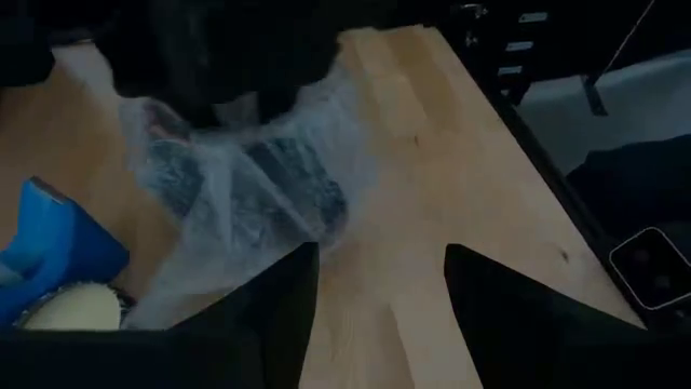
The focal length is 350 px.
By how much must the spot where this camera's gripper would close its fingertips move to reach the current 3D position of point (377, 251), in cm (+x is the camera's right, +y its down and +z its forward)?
(1.1, 2.1, 15.1)

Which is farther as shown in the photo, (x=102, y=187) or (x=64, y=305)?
(x=102, y=187)

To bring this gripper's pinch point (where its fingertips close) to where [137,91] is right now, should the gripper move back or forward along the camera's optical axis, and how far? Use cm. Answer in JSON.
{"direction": "forward", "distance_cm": 4.0}

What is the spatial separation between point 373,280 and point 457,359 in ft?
0.238

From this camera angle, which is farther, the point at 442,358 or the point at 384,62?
the point at 384,62

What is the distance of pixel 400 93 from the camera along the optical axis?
37.8 centimetres

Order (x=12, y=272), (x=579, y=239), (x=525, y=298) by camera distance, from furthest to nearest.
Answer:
(x=579, y=239) → (x=12, y=272) → (x=525, y=298)

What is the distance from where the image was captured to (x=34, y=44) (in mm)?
123

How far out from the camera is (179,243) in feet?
0.833

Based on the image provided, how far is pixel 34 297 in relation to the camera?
195mm

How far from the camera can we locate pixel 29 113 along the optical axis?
339 millimetres

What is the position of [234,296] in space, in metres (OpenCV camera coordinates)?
(-0.023, 0.020, 0.070)

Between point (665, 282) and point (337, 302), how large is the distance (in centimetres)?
20.6

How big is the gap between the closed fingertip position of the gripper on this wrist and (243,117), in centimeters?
10.2

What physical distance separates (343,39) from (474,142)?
22.1 cm

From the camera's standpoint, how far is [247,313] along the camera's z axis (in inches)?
2.48

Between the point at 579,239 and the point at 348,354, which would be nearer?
the point at 348,354

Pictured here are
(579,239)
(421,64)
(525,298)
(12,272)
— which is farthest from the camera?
(421,64)

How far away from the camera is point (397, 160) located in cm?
31.7

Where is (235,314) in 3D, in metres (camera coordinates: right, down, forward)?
(-0.020, 0.021, 0.063)

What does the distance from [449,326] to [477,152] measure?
0.169m

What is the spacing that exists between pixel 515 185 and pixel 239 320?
0.295 metres

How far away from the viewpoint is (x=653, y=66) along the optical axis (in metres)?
1.742

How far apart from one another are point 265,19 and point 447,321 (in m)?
0.206

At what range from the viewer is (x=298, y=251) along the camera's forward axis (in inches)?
3.92

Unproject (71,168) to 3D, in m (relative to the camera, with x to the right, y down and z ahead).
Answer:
(-0.239, -0.025, 0.299)

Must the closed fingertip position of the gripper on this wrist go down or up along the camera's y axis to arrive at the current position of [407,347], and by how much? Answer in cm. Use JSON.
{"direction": "down", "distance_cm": 7.5}
